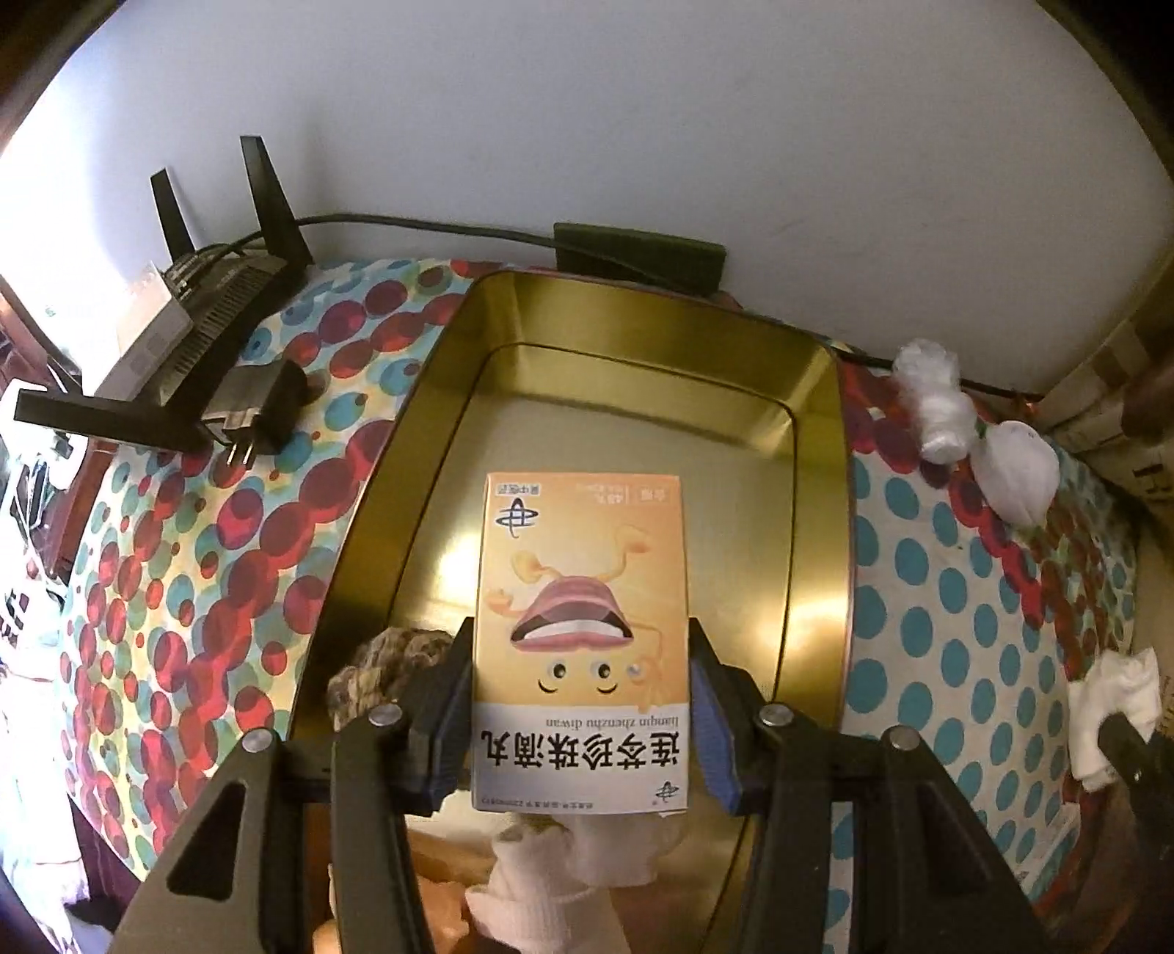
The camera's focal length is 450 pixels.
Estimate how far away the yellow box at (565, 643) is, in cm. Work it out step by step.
Actual size ≈ 4.9 cm
Edge pixels: (475, 643), (687, 643)
Size in the image = 687 − 475 = 212 px
Depth = focal length × actual size / size in the image = 450 × 4.9 / 212 = 10.4 cm
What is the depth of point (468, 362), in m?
0.179
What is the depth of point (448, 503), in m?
0.178
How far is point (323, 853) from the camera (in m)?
0.099
